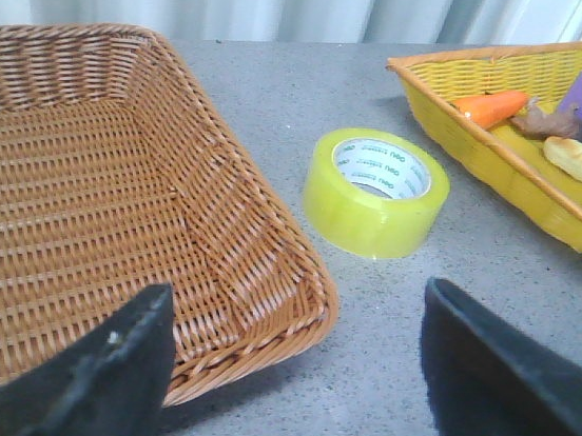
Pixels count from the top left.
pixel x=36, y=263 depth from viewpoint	31.0 cm
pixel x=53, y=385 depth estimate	7.1 cm
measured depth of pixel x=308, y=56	63.2 cm
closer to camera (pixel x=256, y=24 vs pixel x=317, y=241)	Pixel x=317, y=241
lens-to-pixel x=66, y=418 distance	6.3 cm
